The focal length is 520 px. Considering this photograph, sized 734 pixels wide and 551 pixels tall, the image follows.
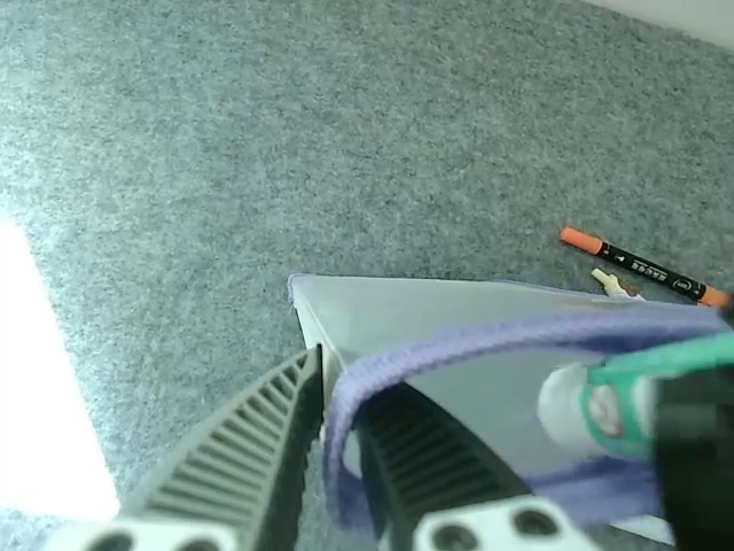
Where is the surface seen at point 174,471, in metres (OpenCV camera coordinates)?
(-0.033, 0.034, 0.091)

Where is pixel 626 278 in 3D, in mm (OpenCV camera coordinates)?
(173, 2, 344)

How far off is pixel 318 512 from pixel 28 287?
0.194 meters

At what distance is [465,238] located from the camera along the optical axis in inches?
13.09

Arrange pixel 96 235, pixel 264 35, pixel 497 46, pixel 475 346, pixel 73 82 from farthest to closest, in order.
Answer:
1. pixel 497 46
2. pixel 264 35
3. pixel 73 82
4. pixel 96 235
5. pixel 475 346

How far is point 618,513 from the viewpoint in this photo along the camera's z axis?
0.453 ft

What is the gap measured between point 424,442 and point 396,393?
0.019m

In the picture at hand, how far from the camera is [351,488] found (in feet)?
0.405

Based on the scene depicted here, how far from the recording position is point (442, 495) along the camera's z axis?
8.7cm

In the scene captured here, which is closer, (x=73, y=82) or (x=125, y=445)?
(x=125, y=445)

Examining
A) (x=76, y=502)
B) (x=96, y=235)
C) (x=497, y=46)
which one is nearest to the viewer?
(x=76, y=502)

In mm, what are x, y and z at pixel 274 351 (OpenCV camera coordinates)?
(-51, 43, 289)

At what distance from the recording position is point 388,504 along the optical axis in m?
0.089

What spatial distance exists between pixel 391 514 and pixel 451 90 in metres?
0.334

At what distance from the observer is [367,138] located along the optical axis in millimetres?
343

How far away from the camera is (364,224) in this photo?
0.323m

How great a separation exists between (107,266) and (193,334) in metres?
0.061

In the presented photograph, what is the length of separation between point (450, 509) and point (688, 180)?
385 millimetres

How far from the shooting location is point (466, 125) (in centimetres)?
36.0

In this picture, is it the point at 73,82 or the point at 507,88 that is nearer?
the point at 73,82

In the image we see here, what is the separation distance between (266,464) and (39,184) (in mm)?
276

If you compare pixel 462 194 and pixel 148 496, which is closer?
pixel 148 496

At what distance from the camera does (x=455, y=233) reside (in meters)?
0.332
